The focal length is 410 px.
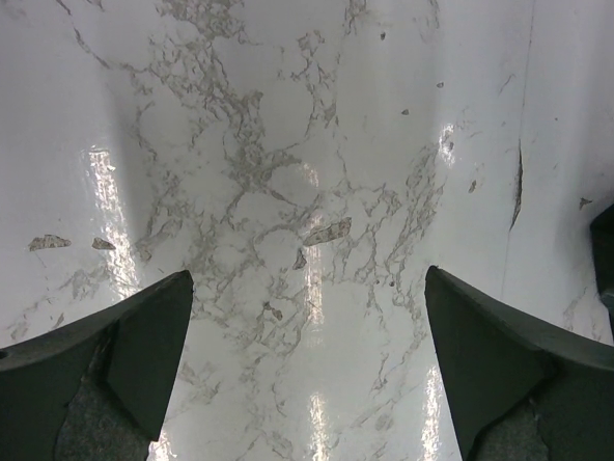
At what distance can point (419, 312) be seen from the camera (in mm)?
239

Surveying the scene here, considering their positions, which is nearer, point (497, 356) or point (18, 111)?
point (497, 356)

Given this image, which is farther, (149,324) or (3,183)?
(3,183)

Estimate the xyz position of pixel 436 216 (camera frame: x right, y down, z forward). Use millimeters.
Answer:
(71, -8, 223)

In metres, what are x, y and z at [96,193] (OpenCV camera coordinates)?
(-0.090, -0.016, 0.175)

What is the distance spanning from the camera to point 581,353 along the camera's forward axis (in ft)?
0.241

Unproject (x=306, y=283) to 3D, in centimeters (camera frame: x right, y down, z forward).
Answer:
(0.0, 2.8, 21.4)

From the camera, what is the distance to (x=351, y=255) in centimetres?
21.6

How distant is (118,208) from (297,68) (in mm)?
101

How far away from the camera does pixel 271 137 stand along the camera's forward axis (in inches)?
7.40

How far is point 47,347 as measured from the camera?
8.0cm

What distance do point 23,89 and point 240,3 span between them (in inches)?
3.63

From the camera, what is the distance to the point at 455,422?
11.9 centimetres

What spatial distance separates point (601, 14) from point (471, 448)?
23.7cm

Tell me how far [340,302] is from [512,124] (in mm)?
136

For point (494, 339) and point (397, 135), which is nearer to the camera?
point (494, 339)

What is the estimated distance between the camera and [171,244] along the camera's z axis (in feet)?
0.621

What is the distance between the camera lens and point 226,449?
22.9 cm

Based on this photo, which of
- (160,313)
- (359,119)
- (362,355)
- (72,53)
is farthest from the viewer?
(362,355)

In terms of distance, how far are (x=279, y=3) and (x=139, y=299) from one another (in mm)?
136

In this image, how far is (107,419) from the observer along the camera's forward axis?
8.8 centimetres

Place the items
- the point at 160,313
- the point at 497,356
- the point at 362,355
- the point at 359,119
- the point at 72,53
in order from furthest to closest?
1. the point at 362,355
2. the point at 359,119
3. the point at 72,53
4. the point at 160,313
5. the point at 497,356

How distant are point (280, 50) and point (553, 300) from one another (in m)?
0.233
